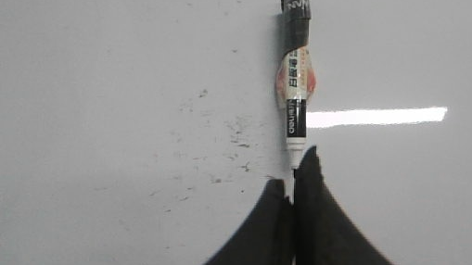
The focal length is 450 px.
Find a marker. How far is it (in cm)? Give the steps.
Pixel: (295, 79)
Endpoints: (276, 80), (314, 80)
Size in pixels = 314 - 276 = 38 px
Actual size ~ 2.8 cm
Distance = focal length * actual size / size in pixels = 450 * 2.8 / 38 = 33.2 cm
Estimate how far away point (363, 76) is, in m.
0.355
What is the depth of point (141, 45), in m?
0.348
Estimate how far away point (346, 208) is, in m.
0.345
